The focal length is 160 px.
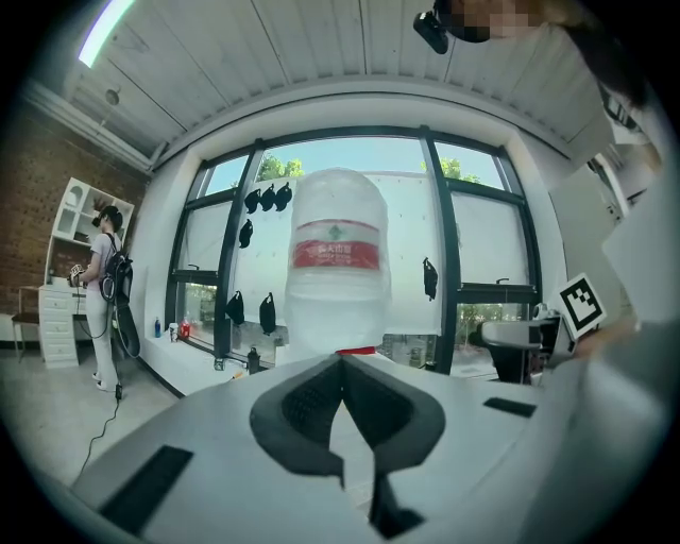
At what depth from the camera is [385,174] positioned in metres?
1.11

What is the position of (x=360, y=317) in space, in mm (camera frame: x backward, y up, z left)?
(-320, -90, -49)

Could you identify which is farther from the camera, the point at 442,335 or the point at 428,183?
the point at 428,183

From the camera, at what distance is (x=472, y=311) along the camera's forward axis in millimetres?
907

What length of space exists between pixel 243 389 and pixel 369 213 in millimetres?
364

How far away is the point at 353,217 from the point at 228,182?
6.307ft

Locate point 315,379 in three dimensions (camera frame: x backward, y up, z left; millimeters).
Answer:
(-80, -60, 12)

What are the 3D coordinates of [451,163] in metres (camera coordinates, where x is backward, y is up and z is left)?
(-1.045, 0.947, -0.981)

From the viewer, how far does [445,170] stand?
1039 millimetres

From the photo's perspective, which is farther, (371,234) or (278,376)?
(371,234)

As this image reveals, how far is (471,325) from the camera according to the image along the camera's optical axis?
2.941ft

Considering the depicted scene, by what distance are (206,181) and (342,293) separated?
247.1 cm

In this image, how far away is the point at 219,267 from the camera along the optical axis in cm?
118.9

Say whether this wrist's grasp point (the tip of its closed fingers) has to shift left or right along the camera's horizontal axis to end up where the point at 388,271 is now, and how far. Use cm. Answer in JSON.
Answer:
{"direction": "right", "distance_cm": 12.0}

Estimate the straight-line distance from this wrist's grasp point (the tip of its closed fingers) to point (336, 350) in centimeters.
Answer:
23.0

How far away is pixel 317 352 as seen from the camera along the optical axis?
316 mm

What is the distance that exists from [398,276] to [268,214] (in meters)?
1.13

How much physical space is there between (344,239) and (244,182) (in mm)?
1543

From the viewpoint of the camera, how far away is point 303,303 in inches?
12.67

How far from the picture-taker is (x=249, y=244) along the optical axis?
122.9cm

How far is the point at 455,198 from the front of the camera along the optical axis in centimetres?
97.0

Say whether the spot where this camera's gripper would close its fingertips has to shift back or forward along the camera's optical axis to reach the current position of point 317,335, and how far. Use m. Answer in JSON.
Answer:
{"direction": "forward", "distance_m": 0.202}

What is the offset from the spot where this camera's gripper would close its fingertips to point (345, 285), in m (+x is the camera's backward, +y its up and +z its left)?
(-0.200, 0.030, -0.010)

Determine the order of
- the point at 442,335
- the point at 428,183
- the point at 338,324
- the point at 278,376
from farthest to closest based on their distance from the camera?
1. the point at 428,183
2. the point at 442,335
3. the point at 338,324
4. the point at 278,376

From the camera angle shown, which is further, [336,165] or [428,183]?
[336,165]

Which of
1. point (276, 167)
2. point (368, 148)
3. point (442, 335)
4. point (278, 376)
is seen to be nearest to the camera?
point (278, 376)

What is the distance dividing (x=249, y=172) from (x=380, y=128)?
1331 millimetres
